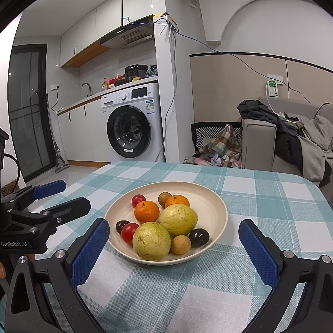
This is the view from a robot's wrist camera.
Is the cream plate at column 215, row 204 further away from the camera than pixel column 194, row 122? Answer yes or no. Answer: no
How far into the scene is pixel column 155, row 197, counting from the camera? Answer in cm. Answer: 31.1 cm
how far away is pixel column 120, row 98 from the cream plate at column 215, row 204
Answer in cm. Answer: 122.0 cm
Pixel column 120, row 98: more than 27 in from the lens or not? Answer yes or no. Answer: yes
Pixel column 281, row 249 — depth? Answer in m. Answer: 0.150 m
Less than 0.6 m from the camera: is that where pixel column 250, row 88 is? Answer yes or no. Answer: no
